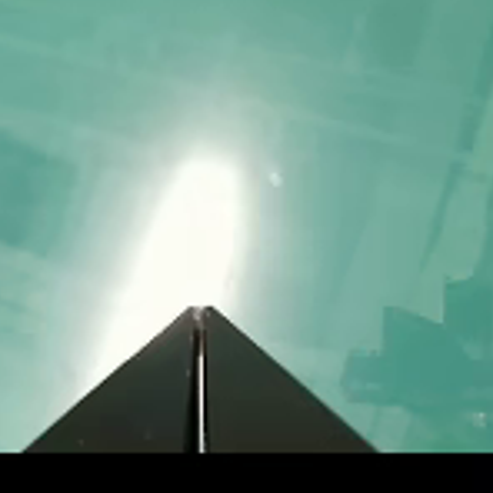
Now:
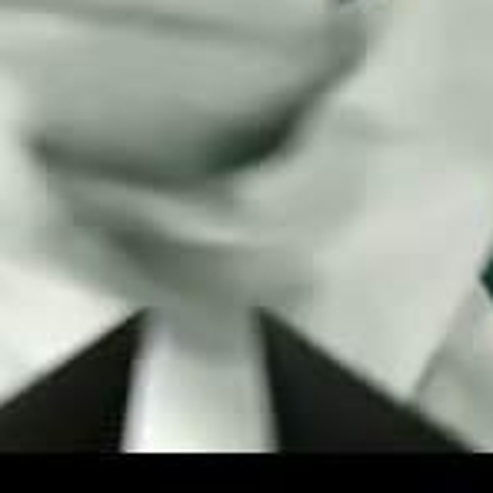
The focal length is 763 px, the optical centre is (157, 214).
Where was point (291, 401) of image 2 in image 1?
on the gripper
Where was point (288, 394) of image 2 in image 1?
on the gripper
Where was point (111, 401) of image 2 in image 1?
on the gripper
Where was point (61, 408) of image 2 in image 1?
on the gripper
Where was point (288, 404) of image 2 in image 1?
on the gripper
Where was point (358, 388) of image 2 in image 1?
on the gripper
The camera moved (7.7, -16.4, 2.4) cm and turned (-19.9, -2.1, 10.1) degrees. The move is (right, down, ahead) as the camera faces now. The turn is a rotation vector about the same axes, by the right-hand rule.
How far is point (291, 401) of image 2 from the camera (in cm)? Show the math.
In image 1: it moves with the camera, so can't triangulate
Estimated depth ~ 13.9 cm
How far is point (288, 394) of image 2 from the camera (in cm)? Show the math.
In image 1: it moves with the camera, so can't triangulate
Estimated depth ~ 14.1 cm
